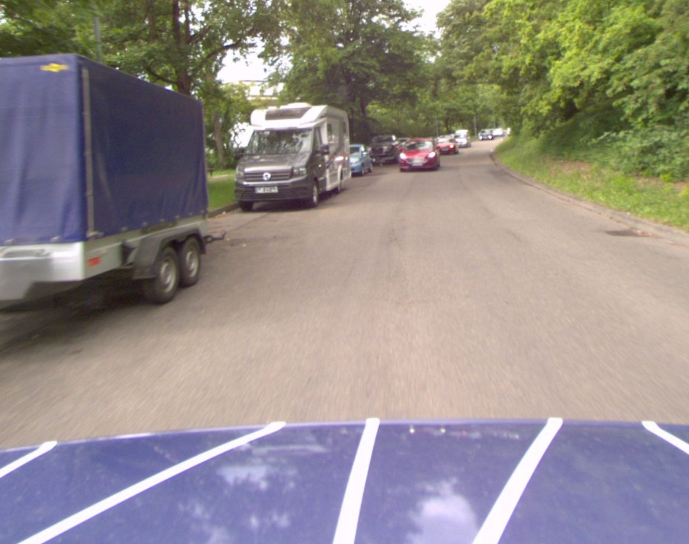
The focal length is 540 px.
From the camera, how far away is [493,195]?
1528cm

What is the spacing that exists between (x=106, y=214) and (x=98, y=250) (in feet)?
1.16

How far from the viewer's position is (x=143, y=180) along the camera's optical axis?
5.75 meters

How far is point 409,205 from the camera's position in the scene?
1405 cm

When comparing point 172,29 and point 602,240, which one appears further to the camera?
point 172,29

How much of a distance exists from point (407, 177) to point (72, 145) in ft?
64.5

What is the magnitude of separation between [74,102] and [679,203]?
9.29m

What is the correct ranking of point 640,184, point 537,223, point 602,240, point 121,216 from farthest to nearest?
point 640,184
point 537,223
point 602,240
point 121,216

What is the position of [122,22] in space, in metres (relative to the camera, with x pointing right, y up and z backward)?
(-6.09, 6.74, -13.94)

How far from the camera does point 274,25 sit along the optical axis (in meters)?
15.4

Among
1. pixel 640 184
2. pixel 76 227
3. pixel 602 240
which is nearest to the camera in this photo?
pixel 76 227

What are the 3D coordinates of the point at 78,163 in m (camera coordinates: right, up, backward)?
(-2.54, 1.04, -5.18)

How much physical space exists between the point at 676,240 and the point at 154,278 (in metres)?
6.94

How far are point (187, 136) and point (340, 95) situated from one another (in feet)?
78.9

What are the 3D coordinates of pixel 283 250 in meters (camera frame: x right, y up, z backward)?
(-1.01, 0.38, -9.12)

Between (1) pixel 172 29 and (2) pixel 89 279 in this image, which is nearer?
(2) pixel 89 279

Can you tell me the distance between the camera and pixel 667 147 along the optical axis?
32.4ft

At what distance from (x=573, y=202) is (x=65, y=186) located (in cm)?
1080

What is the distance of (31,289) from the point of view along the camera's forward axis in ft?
15.0

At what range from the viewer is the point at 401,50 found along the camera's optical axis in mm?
28861

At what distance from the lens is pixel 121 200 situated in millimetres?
5260

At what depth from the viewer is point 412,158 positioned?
26.1 metres

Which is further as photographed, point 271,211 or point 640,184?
point 271,211
